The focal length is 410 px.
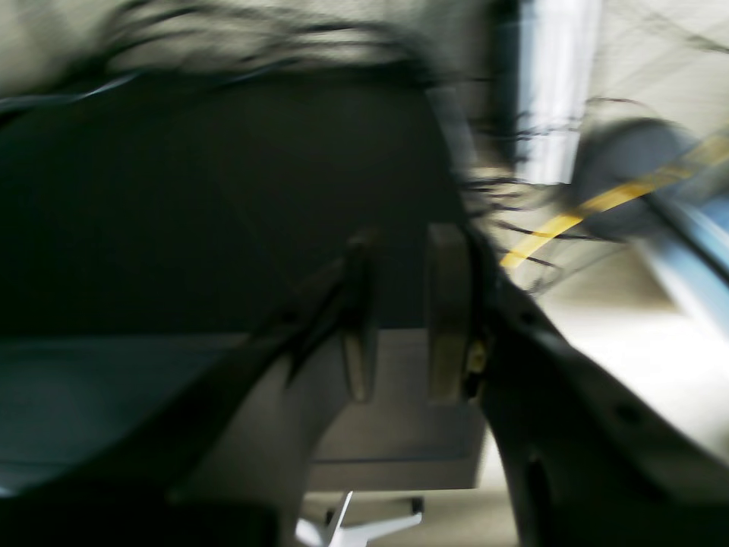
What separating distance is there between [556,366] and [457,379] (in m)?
0.031

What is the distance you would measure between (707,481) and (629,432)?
0.034 ft

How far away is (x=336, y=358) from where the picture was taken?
0.099 metres

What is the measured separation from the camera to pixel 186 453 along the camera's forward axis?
5.5 centimetres

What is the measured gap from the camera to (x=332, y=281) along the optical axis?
3.86 inches

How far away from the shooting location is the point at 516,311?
8.3cm

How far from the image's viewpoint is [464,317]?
8.7 centimetres

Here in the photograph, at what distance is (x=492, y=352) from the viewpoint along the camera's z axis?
0.088 meters

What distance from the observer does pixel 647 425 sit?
5.5cm

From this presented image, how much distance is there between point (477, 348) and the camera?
0.296 feet

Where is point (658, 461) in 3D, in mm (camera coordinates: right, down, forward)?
(38, 25, 49)

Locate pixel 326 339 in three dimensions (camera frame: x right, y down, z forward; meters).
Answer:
(-0.007, 0.014, 0.086)

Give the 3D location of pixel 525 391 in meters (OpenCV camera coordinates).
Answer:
(0.032, 0.024, 0.080)

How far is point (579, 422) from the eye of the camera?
61 millimetres

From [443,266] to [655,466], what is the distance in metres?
0.054
